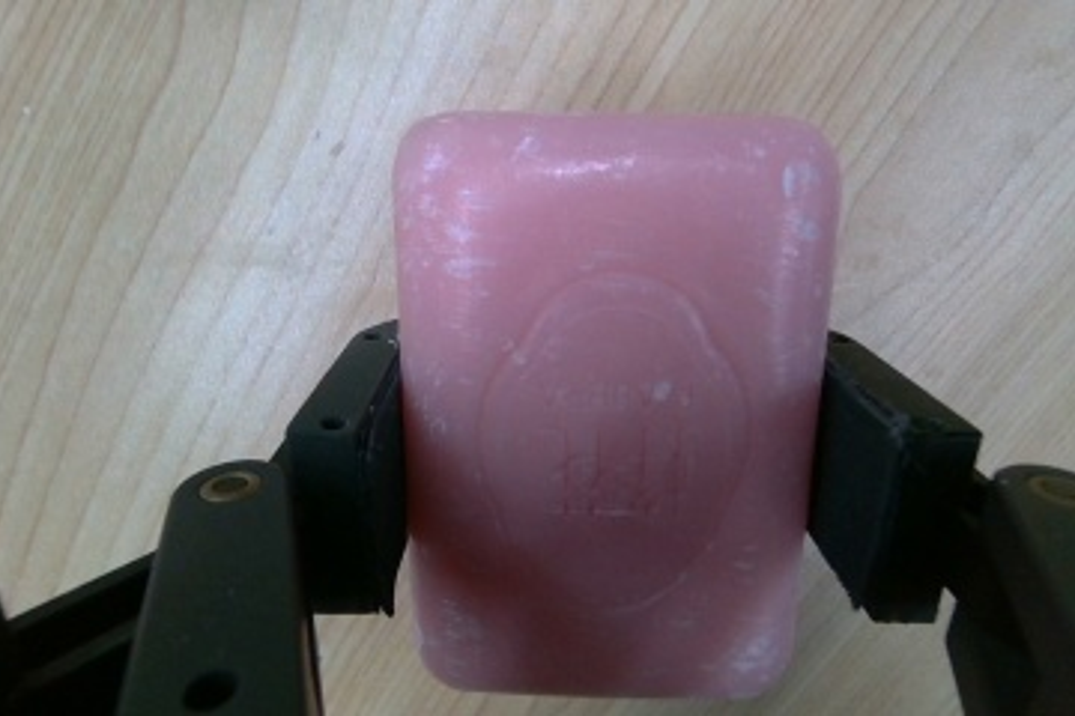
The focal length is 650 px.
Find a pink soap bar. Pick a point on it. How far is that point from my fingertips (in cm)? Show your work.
Where the fingertips would meet: at (587, 401), depth ≈ 11.4 cm
Pink soap bar: at (616, 240), depth ≈ 6.3 cm
Forward = object depth - fingertip depth = 6.3 - 11.4 = -5.1 cm
Right of the fingertips ≈ -0.1 cm
Down from the fingertips ≈ -1.9 cm
Straight-line distance = sqrt(forward^2 + right^2 + down^2) = sqrt((-5.1)^2 + (-0.1)^2 + (-1.9)^2) = 5.4 cm
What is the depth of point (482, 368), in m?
0.066
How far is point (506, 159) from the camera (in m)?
0.062
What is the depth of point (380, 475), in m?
0.068
